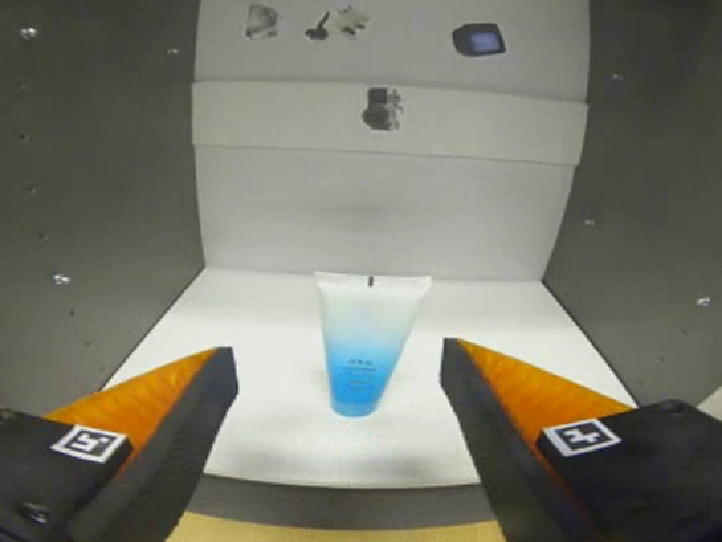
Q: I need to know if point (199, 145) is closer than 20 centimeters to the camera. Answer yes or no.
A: no
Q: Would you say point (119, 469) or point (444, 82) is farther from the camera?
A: point (444, 82)
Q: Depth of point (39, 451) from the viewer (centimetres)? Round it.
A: 7
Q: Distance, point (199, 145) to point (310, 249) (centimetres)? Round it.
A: 18
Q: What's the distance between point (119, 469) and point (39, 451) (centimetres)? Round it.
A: 2
